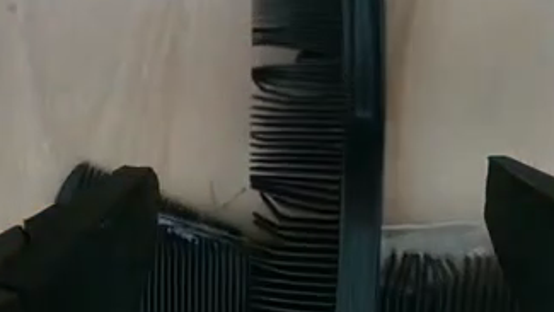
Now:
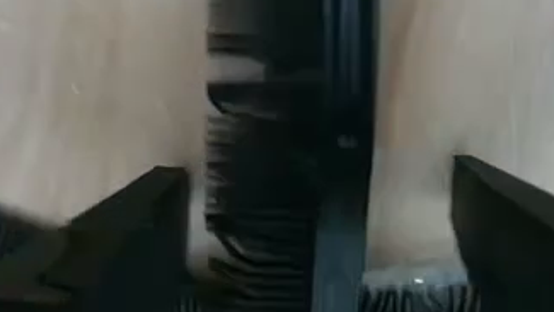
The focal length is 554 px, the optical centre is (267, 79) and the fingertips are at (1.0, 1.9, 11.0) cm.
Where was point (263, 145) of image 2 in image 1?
[294, 117]
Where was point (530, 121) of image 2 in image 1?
[520, 97]
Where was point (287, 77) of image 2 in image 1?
[314, 61]
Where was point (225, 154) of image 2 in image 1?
[264, 125]
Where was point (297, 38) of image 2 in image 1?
[321, 32]
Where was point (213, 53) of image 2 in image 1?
[256, 43]
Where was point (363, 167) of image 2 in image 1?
[378, 138]
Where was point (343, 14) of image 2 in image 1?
[357, 11]
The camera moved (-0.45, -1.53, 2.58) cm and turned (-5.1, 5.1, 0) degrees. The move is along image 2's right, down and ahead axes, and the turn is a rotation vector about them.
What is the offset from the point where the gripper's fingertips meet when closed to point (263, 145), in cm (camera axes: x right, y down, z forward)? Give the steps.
In image 1: (294, 117)
Lens distortion: small
Corrected for the turn = (294, 117) rotated by (5.1, -5.1, 0) degrees = (245, 68)
Shift in y = 68 - 145 = -77 px
Pixels from centre = 68 - 79 = -11 px
Depth = (focal length * move down - pixels from centre * move ahead) / shift = (554 * (-1.53) - (-11) * 2.58) / (-77) = (-847.62 - (-28.38)) / (-77) = -819.24 / (-77) = 10.6 cm
Right of the camera = (x - centre x) * depth / focal length = (263 - 267) * 10.6 / 554 = -0.1 cm
Down from the camera = (y - centre y) * depth / focal length = (145 - 79) * 10.6 / 554 = 1.3 cm
Offset = (right, down, depth) - fingertips = (-0.1, 1.3, 10.6) - (1.0, 1.9, 11.0) = (-1.1, -0.6, -0.4) cm
Would closing now pinch that exact spot? yes
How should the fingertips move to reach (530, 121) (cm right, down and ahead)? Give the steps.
In image 1: (520, 97)
Lens distortion: small
Corrected for the turn = (520, 97) rotated by (5.1, -5.1, 0) degrees = (463, 48)
Shift in y = 48 - 121 = -73 px
Pixels from centre = 48 - 79 = -31 px
Depth = (focal length * move down - pixels from centre * move ahead) / shift = (554 * (-1.53) - (-31) * 2.58) / (-73) = (-847.62 - (-79.98)) / (-73) = -767.64 / (-73) = 10.5 cm
Right of the camera = (x - centre x) * depth / focal length = (530 - 267) * 10.5 / 554 = 5.0 cm
Down from the camera = (y - centre y) * depth / focal length = (121 - 79) * 10.5 / 554 = 0.8 cm
Offset = (right, down, depth) - fingertips = (5.0, 0.8, 10.5) - (1.0, 1.9, 11.0) = (4.0, -1.1, -0.5) cm
Would closing now pinch that exact spot? maybe
